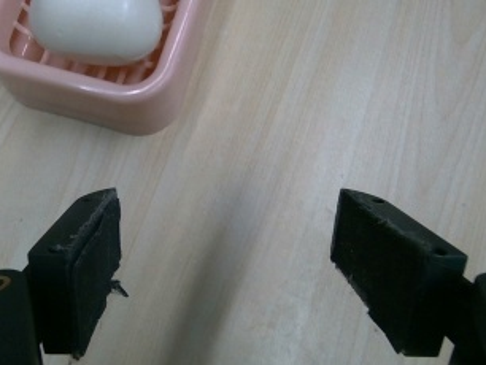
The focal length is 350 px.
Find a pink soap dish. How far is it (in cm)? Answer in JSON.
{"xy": [126, 99], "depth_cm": 13.2}
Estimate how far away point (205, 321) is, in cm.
14.9
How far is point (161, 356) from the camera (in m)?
0.146
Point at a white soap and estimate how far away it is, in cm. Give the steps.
Position in the image: (104, 32)
Edges: (32, 32), (161, 32)
Apparent span = 161 - 32 = 129 px
Physical span ≈ 4.8 cm
Distance = focal length · physical span / apparent span = 350 · 4.8 / 129 = 13.0 cm
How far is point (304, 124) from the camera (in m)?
0.167
